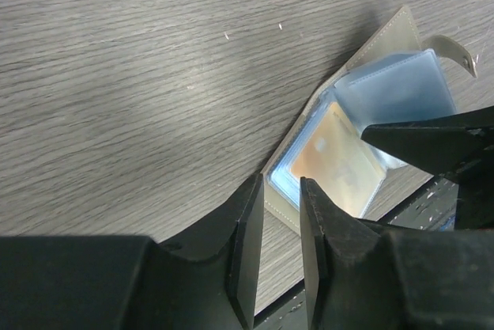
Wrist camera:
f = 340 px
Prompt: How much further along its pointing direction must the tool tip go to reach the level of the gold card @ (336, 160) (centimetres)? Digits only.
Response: 5.5

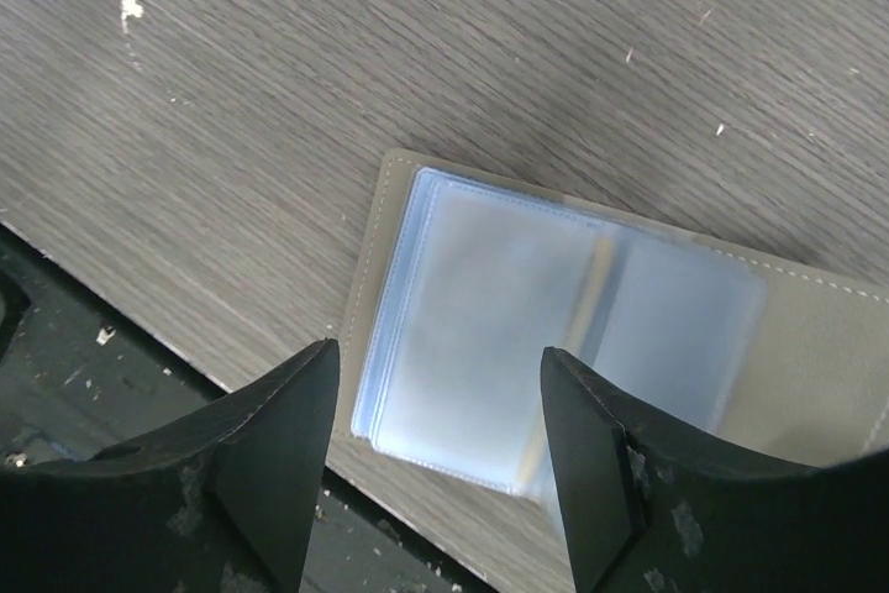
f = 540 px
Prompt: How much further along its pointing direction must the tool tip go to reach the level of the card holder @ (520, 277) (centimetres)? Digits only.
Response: 2.8

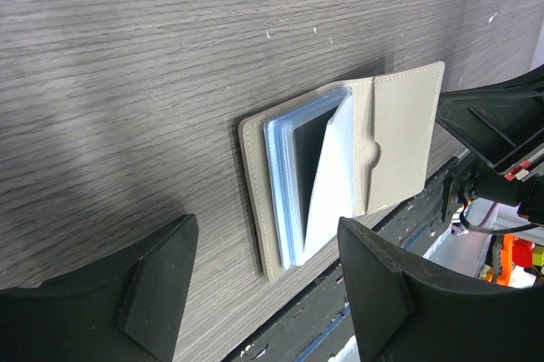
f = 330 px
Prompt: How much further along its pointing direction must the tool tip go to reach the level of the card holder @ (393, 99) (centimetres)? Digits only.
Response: 9.5

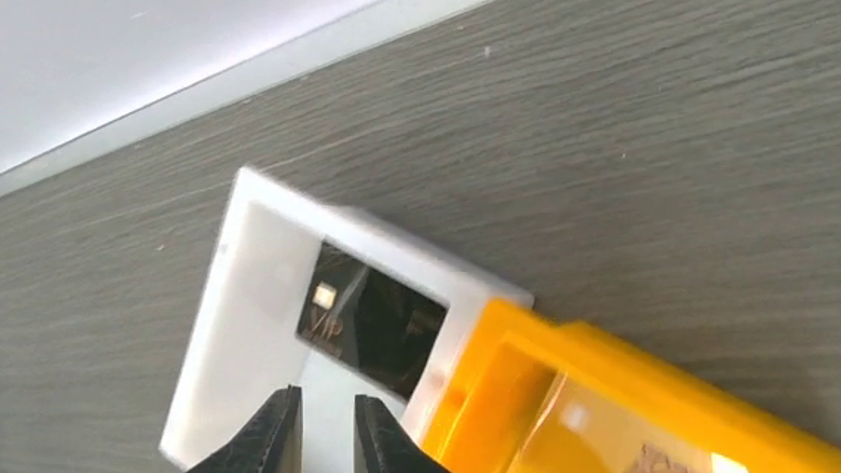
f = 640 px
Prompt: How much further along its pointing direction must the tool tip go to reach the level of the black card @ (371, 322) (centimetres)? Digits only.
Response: 10.5

